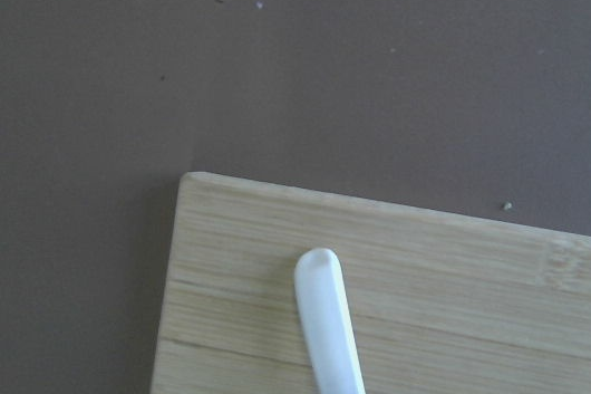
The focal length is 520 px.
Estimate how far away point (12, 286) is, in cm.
21.8
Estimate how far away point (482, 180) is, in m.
0.200
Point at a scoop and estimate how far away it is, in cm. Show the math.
Pixel: (323, 308)
Endpoints: (311, 361), (355, 350)
Apparent span = √((355 − 311)² + (361 − 350)²) = 45 px
Physical span ≈ 1.5 cm
Distance = focal length × physical span / apparent span = 520 × 1.5 / 45 = 17.3 cm
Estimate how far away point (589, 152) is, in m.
0.197
